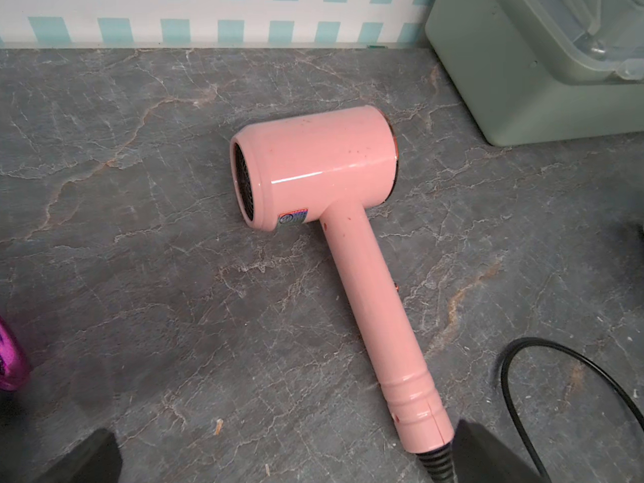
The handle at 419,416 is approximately 33 mm in width.
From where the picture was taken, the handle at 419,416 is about 213 mm away.
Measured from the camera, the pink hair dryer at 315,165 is 234 mm away.
